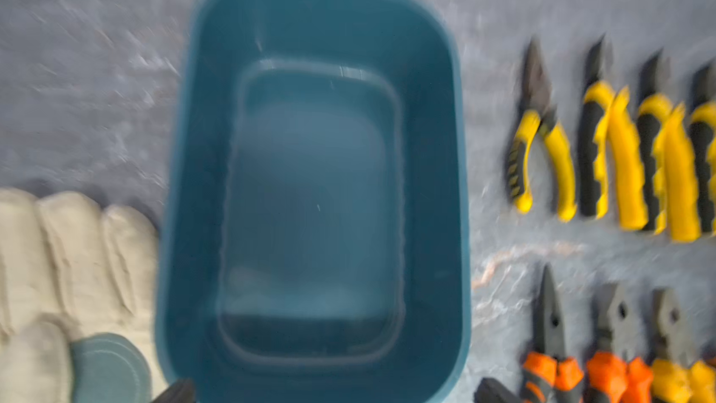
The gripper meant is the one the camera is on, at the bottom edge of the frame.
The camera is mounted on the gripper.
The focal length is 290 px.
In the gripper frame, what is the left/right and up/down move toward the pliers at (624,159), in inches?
10.6 in to the right; 1.0 in up.

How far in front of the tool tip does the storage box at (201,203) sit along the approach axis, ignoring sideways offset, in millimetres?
Approx. 102 mm.

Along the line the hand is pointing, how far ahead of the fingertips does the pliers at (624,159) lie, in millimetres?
Approx. 200 mm.

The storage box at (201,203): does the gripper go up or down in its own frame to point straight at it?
Up.

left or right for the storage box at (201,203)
Left.

